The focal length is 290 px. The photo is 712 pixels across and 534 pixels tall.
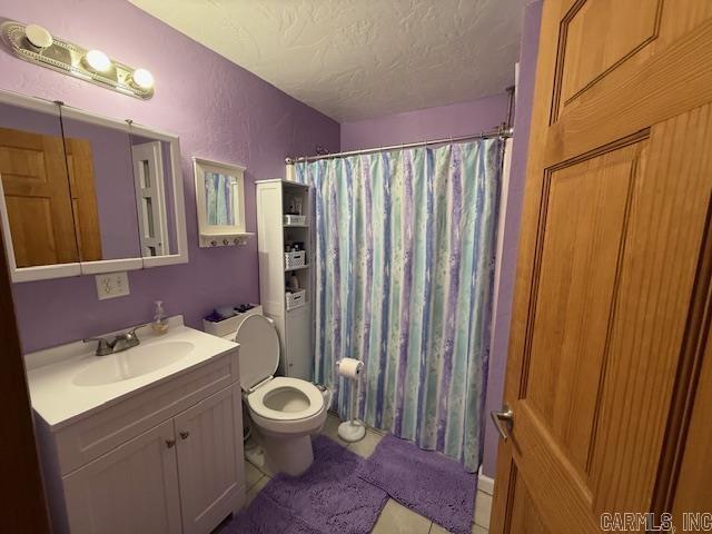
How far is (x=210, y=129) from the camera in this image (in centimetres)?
161

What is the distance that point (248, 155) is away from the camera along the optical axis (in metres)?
1.83

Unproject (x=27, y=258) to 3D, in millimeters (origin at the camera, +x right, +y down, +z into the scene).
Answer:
(-1177, -30, 1031)

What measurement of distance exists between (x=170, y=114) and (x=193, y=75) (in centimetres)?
26

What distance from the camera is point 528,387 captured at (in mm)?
762

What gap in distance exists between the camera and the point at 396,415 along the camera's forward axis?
1945 millimetres

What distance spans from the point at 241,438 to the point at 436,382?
1.15m

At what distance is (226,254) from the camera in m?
1.79

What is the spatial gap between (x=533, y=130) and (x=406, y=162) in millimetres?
1038

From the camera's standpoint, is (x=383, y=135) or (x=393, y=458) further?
(x=383, y=135)

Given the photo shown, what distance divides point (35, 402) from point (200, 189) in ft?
3.56

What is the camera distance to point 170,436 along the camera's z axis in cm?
110

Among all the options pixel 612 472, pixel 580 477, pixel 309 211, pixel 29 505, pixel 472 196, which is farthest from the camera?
pixel 309 211

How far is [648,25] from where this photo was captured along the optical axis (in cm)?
43

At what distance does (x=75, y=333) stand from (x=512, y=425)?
1.67m

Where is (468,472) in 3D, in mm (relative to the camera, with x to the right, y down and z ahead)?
(662, 1203, 1688)

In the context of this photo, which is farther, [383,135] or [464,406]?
[383,135]

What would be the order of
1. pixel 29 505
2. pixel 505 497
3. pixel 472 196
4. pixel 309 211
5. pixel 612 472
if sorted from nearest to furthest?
pixel 29 505
pixel 612 472
pixel 505 497
pixel 472 196
pixel 309 211

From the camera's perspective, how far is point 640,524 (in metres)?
0.40

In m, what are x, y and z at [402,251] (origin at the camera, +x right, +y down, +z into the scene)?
(0.29, -0.10, 1.84)

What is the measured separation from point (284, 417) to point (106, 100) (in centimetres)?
167

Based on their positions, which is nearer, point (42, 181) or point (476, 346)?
point (42, 181)

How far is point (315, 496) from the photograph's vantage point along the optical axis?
151 centimetres
